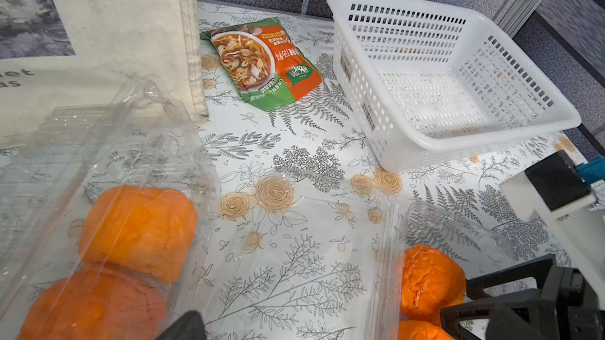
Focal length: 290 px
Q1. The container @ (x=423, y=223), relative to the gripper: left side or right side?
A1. Going by the photo, right.

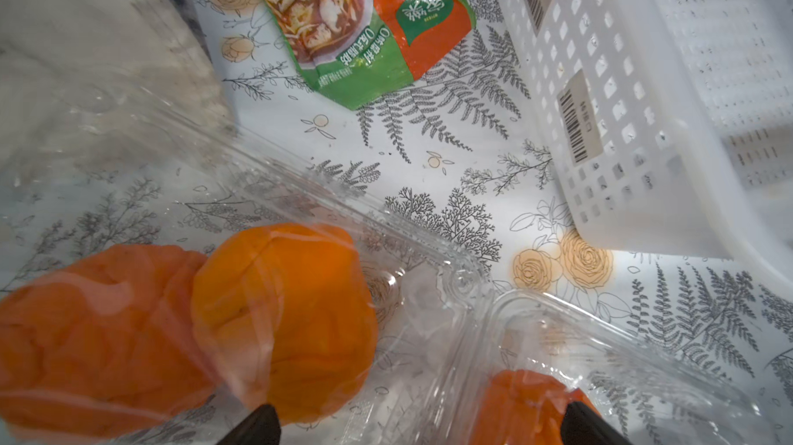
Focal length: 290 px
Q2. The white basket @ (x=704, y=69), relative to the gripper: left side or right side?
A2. Going by the photo, right.

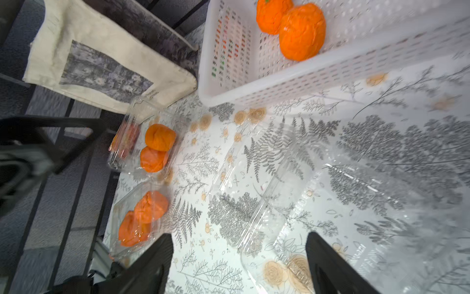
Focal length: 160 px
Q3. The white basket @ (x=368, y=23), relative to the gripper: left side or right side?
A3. Going by the photo, right.

